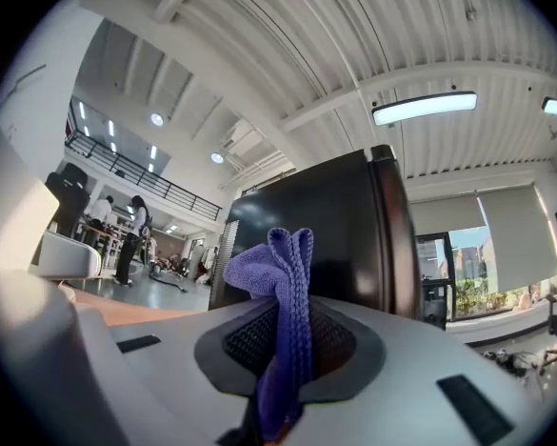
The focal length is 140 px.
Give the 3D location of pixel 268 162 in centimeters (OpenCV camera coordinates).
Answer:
(-38.6, -230.3, 527.9)

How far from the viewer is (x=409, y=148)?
150.6cm

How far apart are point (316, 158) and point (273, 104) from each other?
42.50 inches

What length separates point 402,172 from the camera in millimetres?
1971

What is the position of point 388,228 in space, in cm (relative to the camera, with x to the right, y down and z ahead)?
(11.2, 0.5, 12.2)

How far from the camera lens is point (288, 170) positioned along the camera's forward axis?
17.480 ft

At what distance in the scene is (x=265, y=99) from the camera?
145.3 centimetres

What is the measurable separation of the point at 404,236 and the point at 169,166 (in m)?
7.563

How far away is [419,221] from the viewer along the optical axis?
6.333 feet

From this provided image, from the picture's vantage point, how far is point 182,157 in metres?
5.635

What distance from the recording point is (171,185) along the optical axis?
5504 mm

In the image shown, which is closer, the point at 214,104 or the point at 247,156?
the point at 214,104

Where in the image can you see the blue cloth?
(285,304)

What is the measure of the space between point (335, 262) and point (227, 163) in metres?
7.806

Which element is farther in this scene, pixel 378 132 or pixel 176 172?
pixel 176 172

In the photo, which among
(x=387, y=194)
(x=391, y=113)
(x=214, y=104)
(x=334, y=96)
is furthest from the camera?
(x=214, y=104)

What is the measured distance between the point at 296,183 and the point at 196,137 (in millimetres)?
7705

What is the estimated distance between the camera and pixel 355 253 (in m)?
0.137
